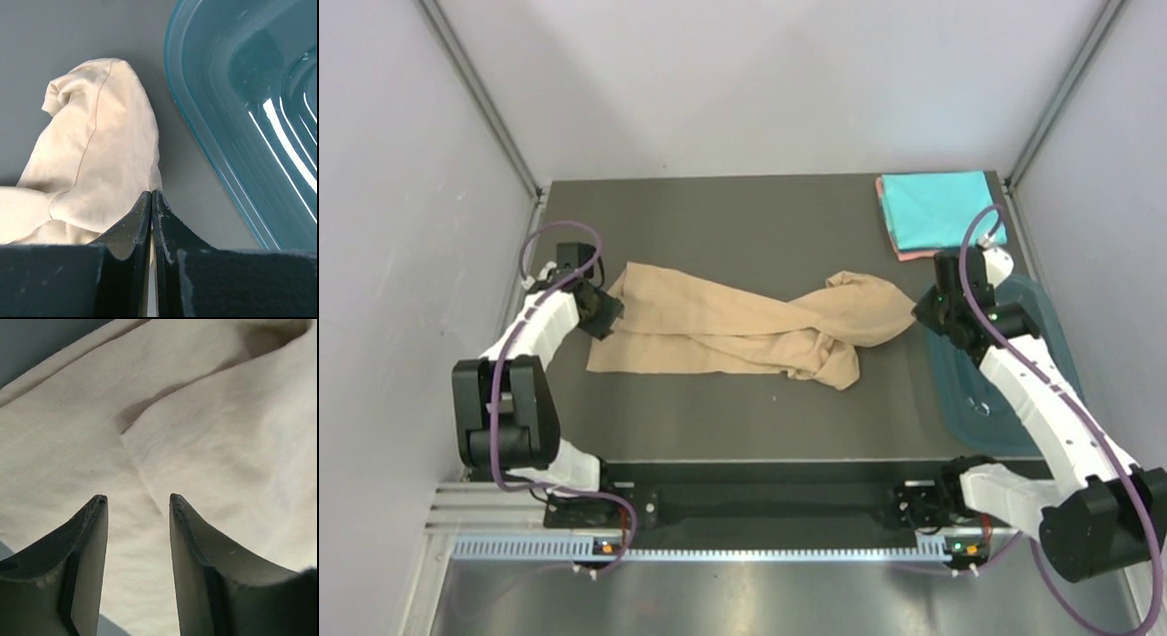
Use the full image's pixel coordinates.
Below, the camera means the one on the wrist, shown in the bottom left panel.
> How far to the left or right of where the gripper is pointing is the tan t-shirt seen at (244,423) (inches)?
Looks like 2.4 in right.
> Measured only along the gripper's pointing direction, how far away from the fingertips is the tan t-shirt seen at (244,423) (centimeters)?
Still 6.0 cm.
